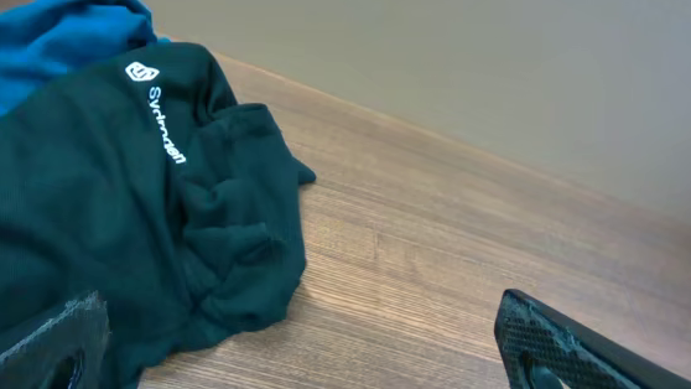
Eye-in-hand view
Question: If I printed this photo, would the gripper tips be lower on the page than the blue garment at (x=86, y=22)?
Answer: Yes.

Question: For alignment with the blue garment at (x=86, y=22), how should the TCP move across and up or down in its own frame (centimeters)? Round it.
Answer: It's 17 cm to the left and 4 cm up.

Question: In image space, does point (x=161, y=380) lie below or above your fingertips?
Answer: Point (x=161, y=380) appears below the fingertips in the photo.

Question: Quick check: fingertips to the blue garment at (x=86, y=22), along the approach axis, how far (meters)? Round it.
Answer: 0.26 m along the approach axis.

